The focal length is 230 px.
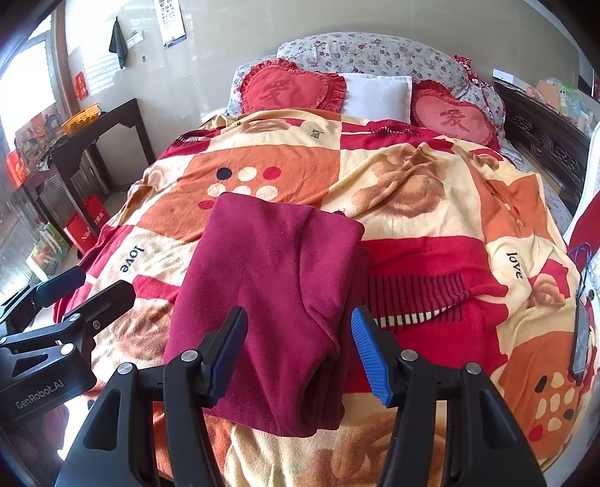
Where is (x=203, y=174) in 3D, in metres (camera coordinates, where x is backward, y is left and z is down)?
(-0.424, 0.200, -0.159)

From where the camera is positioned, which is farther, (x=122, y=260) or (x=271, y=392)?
(x=122, y=260)

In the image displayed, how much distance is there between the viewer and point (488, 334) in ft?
0.644

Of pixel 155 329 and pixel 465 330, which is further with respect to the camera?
pixel 155 329

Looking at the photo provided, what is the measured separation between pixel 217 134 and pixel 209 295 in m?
0.523

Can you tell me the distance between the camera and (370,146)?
0.420m

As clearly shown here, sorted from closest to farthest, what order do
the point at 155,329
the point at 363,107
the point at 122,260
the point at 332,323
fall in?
the point at 332,323 → the point at 155,329 → the point at 122,260 → the point at 363,107

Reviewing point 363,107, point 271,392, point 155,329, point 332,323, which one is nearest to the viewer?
point 271,392

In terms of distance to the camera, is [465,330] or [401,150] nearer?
[465,330]

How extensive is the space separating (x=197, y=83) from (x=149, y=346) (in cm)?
156.0

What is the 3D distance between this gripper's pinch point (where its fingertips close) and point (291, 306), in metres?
0.072

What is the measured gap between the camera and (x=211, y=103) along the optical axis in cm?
120.2

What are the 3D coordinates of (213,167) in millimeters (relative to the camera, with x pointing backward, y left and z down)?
(-420, 176, -170)

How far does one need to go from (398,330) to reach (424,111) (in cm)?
90.0

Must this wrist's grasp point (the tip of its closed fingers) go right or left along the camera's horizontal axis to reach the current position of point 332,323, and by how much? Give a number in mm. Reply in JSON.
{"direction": "right", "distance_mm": 25}

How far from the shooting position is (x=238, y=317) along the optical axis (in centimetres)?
10.6

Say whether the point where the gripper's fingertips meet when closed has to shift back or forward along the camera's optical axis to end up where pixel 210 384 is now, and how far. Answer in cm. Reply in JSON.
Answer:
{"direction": "back", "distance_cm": 6.4}

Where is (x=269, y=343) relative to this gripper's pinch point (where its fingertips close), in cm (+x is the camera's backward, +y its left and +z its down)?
(-4.7, 2.6, 3.8)

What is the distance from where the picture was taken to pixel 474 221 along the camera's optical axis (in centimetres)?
30.9

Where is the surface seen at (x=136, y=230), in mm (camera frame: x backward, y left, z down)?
(-347, 303, -39)

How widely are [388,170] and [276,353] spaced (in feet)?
1.056

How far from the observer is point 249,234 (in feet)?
0.811

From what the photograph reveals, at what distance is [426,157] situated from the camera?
1.208ft

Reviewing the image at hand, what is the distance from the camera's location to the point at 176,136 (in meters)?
1.410

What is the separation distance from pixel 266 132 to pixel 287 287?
1.326 feet

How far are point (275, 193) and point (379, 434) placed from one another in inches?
14.52

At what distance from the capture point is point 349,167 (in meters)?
0.367
